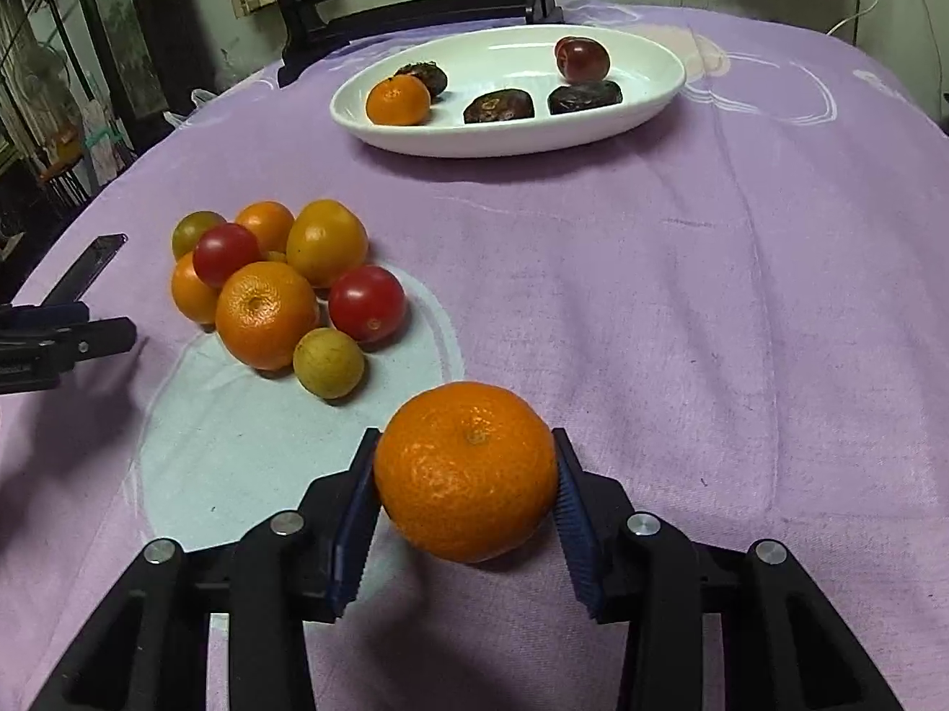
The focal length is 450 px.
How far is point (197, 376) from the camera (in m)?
0.178
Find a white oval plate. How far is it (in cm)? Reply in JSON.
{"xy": [514, 55], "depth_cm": 34.5}
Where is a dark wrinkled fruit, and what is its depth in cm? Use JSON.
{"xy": [502, 104], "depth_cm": 22.7}
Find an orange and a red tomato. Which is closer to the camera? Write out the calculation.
Orange: pixel (466, 459), depth ≈ 9.3 cm
Red tomato: pixel (365, 300), depth ≈ 15.7 cm
Compare the depths: 9.3 < 15.7
Closer to the camera: orange
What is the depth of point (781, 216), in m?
0.171
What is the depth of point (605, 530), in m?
0.076
